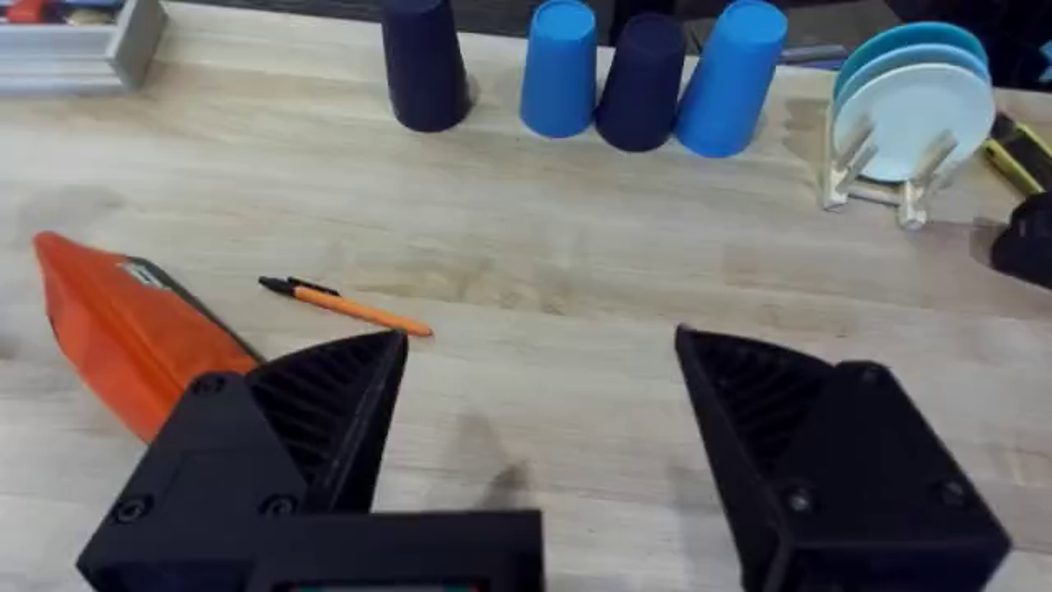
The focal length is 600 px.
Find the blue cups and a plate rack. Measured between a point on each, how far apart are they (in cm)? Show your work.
Blue cups: pixel (641, 74), depth ≈ 49.6 cm
Plate rack: pixel (914, 201), depth ≈ 52.3 cm
Gap across the image ≈ 26.2 cm
Depth gap = 52.3 − 49.6 = 2.7 cm
Total distance = √(gap across the image² + depth gap²) = √(26.2² + 2.7²) = 26.3 cm
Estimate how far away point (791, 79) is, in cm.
61.6
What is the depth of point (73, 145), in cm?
54.9
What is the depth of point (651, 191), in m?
0.544
